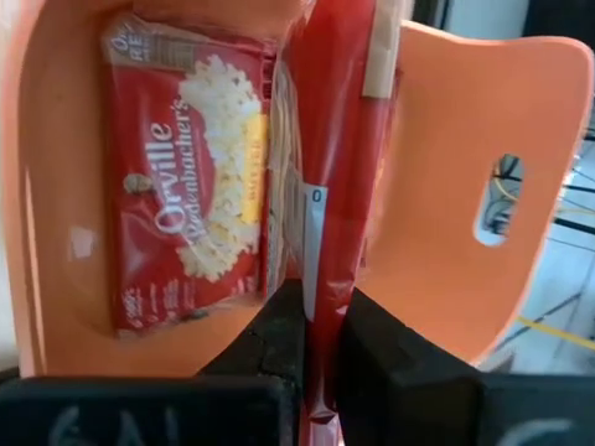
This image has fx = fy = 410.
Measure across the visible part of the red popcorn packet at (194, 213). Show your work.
True size ~ 14.5 cm
Edge pixels: (187, 31), (199, 316)
Apparent size = sqrt((199 - 187)**2 + (316 - 31)**2) = 285 px
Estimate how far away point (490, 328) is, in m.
0.245
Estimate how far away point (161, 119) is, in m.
0.182
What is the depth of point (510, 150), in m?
0.243
